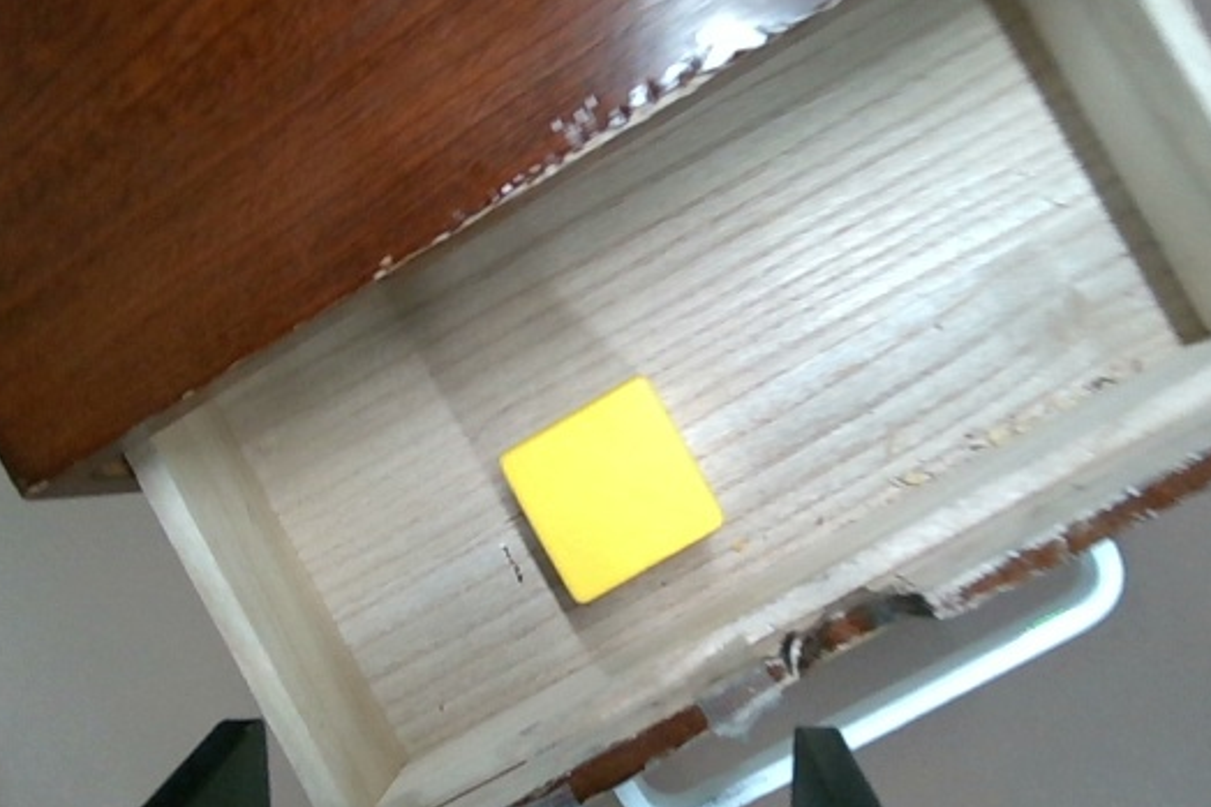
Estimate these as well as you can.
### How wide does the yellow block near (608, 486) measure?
1.9 in.

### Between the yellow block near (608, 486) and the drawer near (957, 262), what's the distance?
5.6 in.

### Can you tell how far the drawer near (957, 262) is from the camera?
11.6 in.

